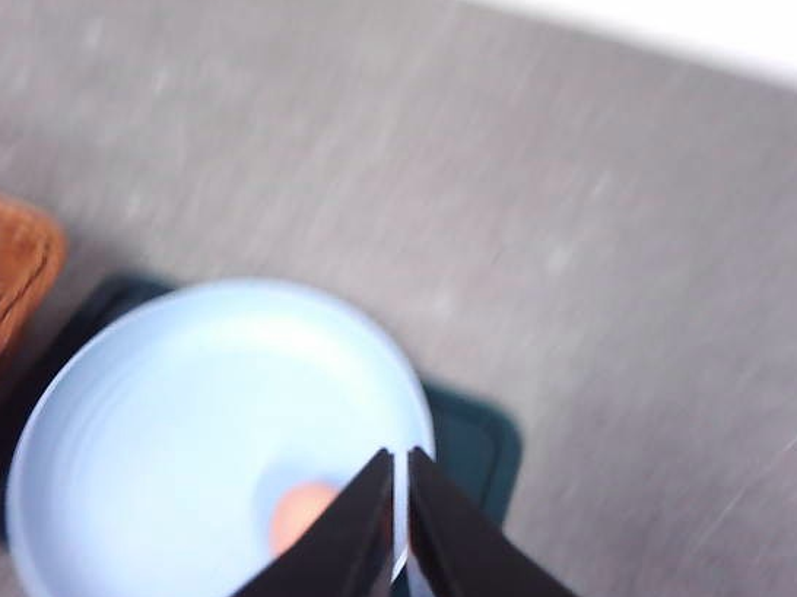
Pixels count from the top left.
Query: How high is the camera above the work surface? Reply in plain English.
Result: It's 34.3cm up.
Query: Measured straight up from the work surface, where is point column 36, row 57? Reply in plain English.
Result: It's 0.0cm up.
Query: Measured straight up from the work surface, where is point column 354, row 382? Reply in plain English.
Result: Its height is 1.7cm.
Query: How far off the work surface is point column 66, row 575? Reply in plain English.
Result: It's 1.9cm up.
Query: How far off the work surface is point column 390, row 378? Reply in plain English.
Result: It's 2.9cm up.
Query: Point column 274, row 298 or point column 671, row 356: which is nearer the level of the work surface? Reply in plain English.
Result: Point column 671, row 356 is lower.
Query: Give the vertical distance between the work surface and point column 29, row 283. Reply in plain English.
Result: It's 6.3cm up.
